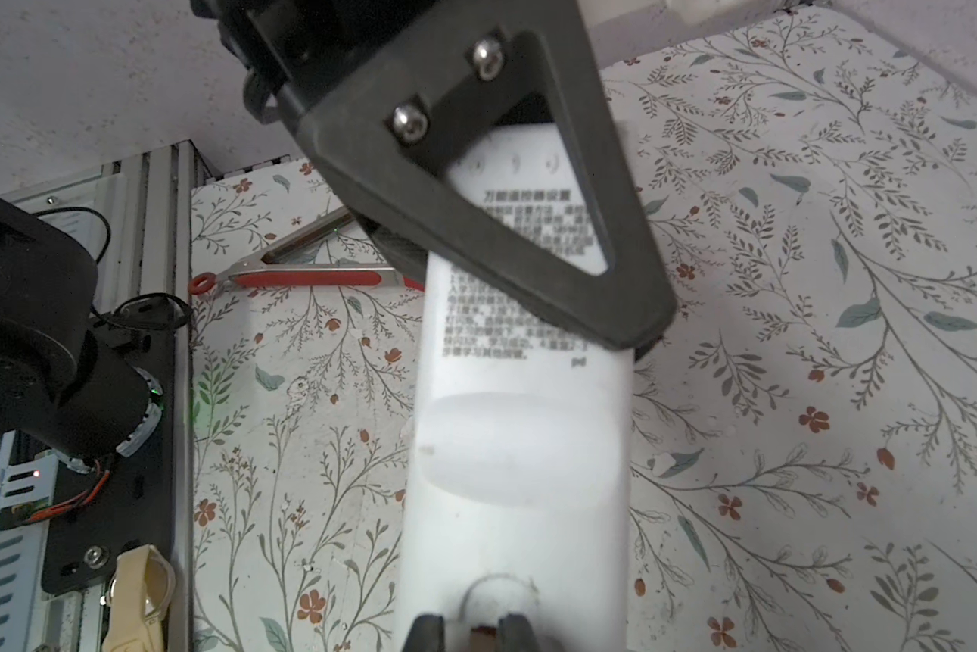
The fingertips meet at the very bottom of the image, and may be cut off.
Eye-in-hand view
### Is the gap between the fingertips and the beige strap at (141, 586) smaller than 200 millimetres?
no

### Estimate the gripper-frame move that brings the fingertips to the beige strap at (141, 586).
left by 172 millimetres, down by 136 millimetres, forward by 128 millimetres

